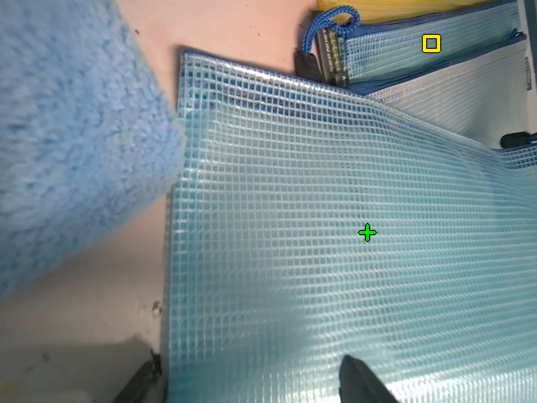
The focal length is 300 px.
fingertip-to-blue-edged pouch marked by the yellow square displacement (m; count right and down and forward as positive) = +0.131, -0.081, +0.178
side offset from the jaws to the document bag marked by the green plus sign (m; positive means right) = +0.052
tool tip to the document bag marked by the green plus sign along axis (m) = 0.052
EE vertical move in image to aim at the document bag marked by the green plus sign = up
